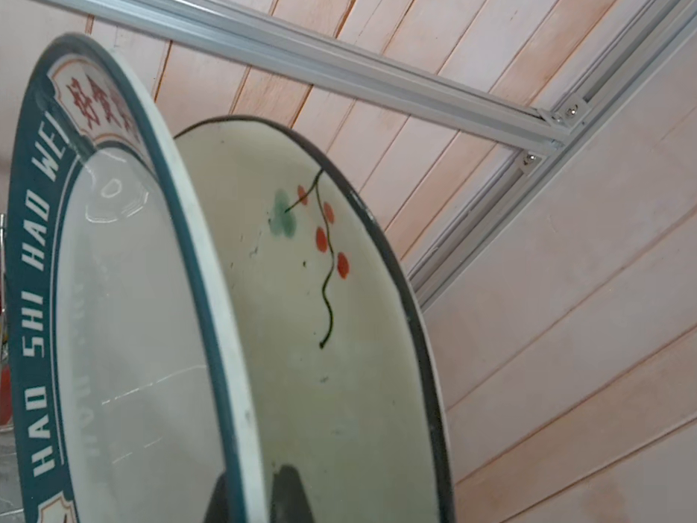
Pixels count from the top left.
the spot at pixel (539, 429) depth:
24.4 inches
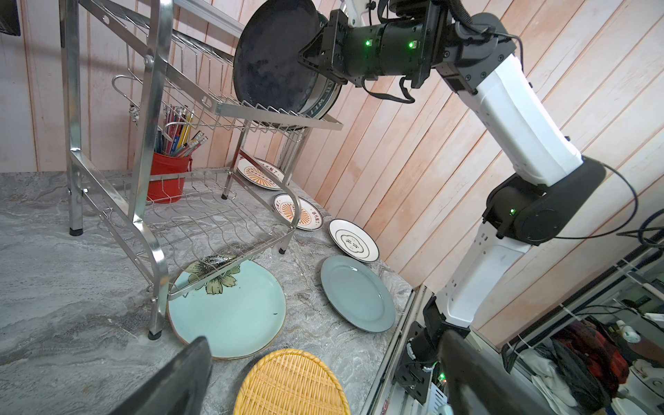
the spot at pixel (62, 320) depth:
12.0 inches
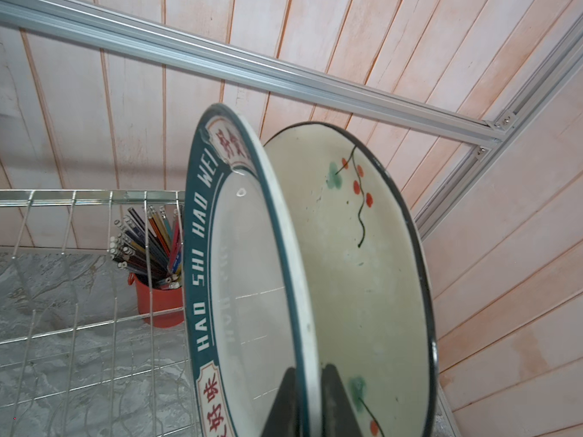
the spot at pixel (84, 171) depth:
18.5 inches
